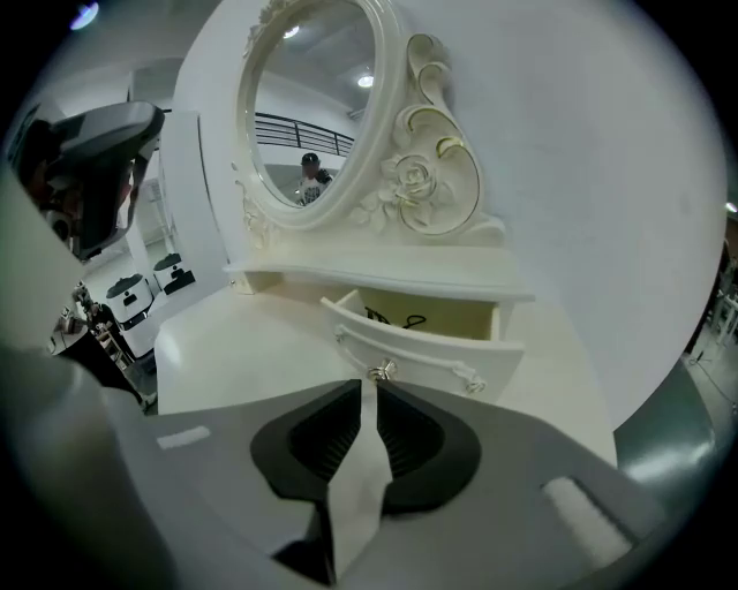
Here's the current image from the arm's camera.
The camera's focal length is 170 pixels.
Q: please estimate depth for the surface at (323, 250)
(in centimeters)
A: 35.2 centimeters.
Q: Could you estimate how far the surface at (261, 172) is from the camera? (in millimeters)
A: I'd say 377 millimeters.
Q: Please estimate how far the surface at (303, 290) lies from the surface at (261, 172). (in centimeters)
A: Around 36.1 centimeters, point to point.
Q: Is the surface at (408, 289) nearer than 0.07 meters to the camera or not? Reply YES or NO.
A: NO
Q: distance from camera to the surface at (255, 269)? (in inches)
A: It's about 13.4 inches away.
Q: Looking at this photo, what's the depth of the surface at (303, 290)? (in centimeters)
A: That's 40.3 centimeters.
